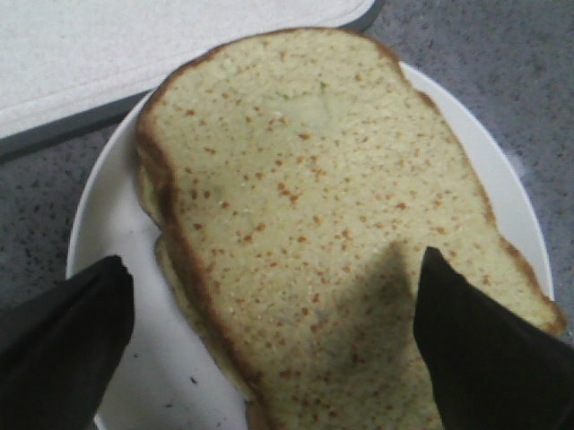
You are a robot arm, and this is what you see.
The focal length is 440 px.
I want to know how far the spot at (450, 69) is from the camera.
22.4 centimetres.
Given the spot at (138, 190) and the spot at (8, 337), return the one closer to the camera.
The spot at (8, 337).
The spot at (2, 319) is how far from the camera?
7.1 centimetres.
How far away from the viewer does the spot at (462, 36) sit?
23.3 centimetres.
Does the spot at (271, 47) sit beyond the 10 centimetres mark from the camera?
Yes.
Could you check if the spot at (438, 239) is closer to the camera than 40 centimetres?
Yes.
